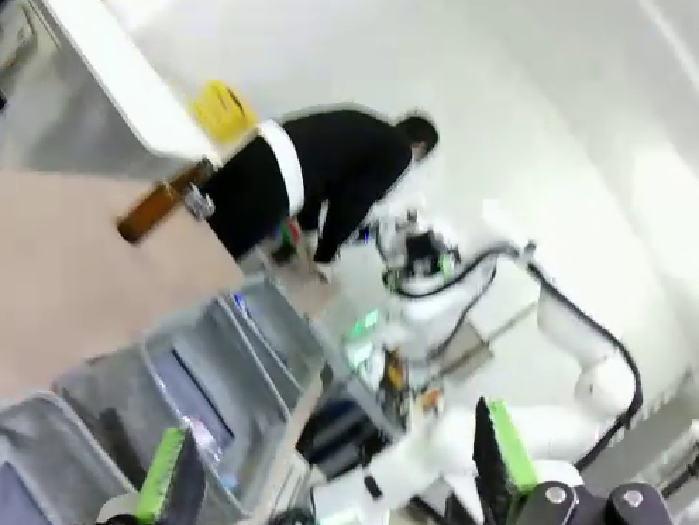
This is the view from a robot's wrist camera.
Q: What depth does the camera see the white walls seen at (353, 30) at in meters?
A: 3.02 meters
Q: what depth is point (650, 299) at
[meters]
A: 3.19 meters
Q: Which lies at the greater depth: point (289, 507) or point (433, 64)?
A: point (433, 64)
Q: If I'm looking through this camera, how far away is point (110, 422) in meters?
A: 0.44 meters
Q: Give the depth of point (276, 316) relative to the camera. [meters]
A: 1.09 meters
